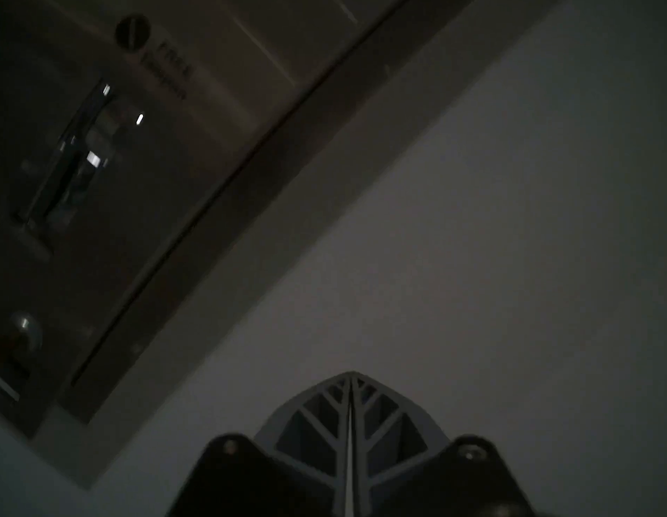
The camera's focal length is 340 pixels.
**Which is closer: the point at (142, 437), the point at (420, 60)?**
The point at (420, 60).

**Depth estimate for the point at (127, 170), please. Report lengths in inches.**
About 5.9 inches.

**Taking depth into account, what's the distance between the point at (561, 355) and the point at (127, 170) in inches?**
About 12.3 inches.

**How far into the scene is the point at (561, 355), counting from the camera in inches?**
About 9.7 inches.

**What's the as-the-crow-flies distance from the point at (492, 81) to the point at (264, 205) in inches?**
About 6.2 inches.

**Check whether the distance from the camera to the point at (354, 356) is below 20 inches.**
Yes.

